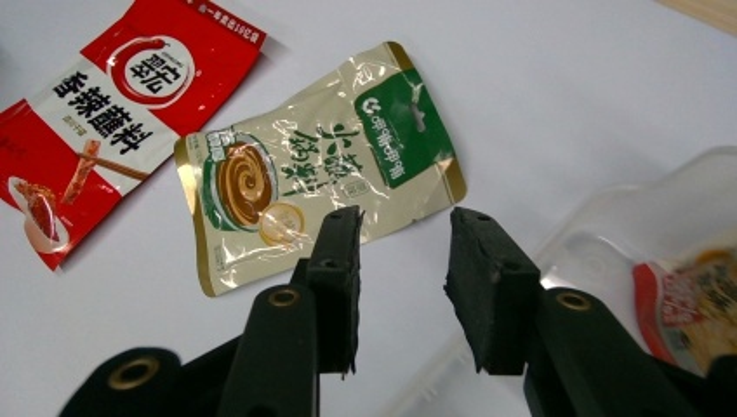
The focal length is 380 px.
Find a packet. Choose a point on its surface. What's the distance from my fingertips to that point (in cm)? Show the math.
Where the fingertips would meet: pixel (398, 231), depth: about 11.2 cm
Packet: pixel (351, 146), depth: about 25.3 cm
Forward = object depth - fingertip depth = 25.3 - 11.2 = 14.1 cm
Right of the fingertips: about -2.0 cm
Down from the fingertips: about -4.8 cm
Straight-line distance = sqrt(forward^2 + right^2 + down^2) = sqrt(14.1^2 + (-2.0)^2 + (-4.8)^2) = 15.0 cm
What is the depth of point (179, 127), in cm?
28.5
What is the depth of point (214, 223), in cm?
24.8
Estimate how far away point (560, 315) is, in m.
0.064
